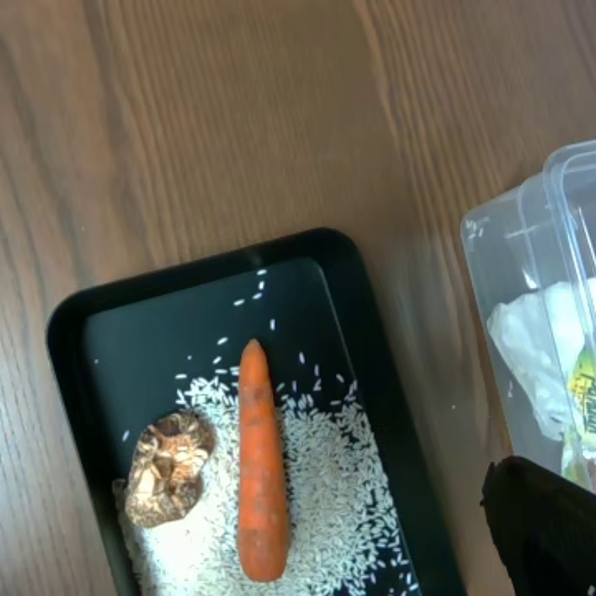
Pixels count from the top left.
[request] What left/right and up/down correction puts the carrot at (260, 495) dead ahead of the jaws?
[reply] 1.6 cm right; 16.3 cm down
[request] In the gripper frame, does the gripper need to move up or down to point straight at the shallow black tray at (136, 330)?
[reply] down
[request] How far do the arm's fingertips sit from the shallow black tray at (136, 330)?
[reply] 23.6 cm
